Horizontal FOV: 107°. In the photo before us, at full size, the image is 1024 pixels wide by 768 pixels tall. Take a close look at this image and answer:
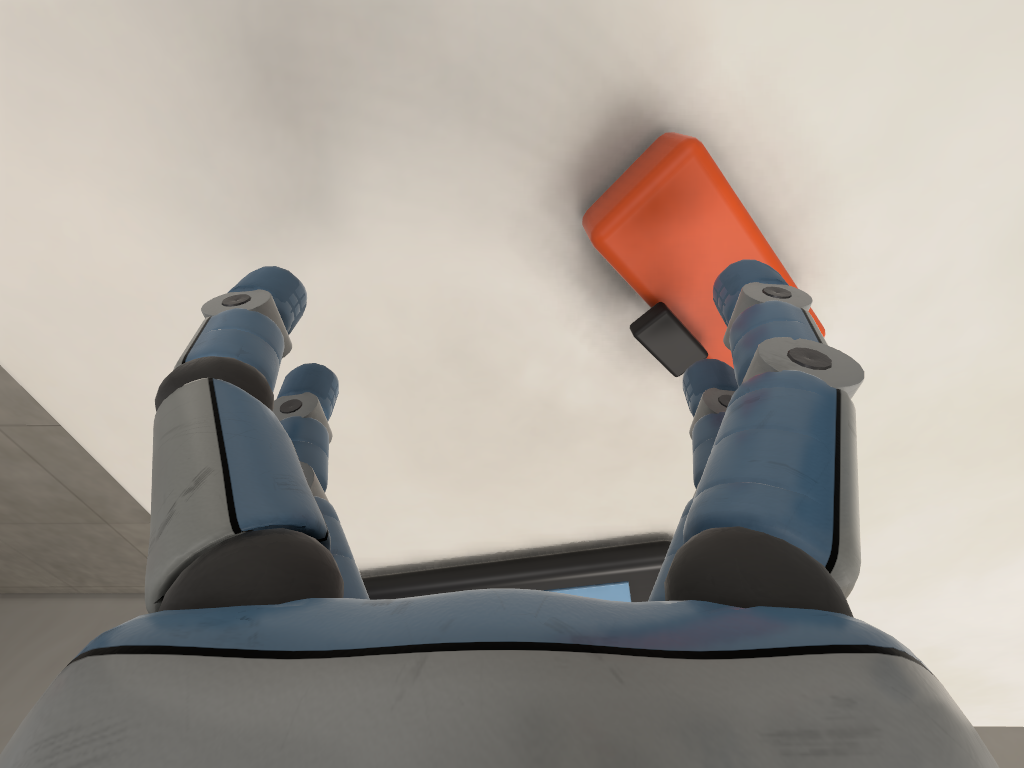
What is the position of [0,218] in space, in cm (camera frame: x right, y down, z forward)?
(-24.3, -7.8, 18.0)

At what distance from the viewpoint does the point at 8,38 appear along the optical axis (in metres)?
0.14

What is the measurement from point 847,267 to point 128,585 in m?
3.15

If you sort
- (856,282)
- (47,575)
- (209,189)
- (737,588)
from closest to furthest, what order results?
(737,588), (209,189), (856,282), (47,575)

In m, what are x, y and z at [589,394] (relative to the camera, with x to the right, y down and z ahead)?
(0.050, 0.007, 0.243)

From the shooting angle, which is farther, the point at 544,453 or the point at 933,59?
the point at 544,453

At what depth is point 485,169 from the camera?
0.547 ft

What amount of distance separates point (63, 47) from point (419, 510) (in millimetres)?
306

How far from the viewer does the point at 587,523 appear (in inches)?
13.00

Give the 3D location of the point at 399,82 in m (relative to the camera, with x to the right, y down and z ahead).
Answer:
(-0.044, -0.118, 0.149)

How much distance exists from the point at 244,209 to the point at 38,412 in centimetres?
188.4

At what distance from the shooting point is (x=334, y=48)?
5.62 inches

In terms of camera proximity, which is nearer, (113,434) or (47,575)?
(113,434)

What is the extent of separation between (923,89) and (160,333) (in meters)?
0.38

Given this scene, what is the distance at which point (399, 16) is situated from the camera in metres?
0.14

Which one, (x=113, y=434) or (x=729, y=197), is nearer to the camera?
(x=729, y=197)

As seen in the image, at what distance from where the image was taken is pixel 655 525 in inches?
13.05

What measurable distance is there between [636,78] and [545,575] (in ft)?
1.15

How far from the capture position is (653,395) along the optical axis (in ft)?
0.80

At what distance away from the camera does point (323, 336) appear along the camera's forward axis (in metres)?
0.22

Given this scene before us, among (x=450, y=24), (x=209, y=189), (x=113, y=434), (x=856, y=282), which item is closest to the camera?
(x=450, y=24)

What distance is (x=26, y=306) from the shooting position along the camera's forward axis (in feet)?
0.68

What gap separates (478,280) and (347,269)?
0.07 metres
